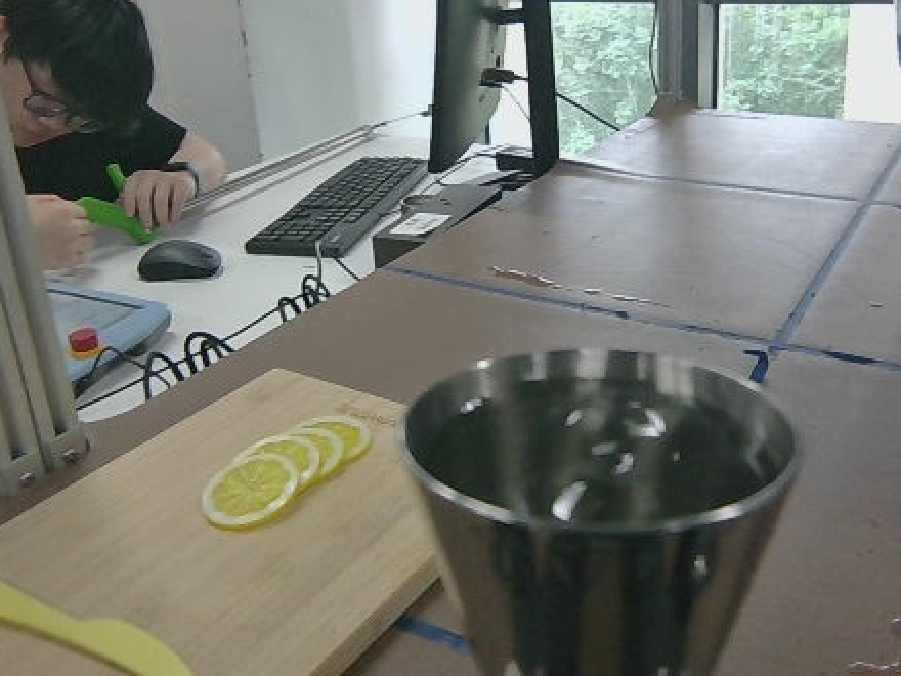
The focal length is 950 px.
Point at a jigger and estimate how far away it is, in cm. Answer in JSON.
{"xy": [603, 488], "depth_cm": 14.4}
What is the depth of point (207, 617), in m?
0.476
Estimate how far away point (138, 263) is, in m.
1.234
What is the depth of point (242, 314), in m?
1.114
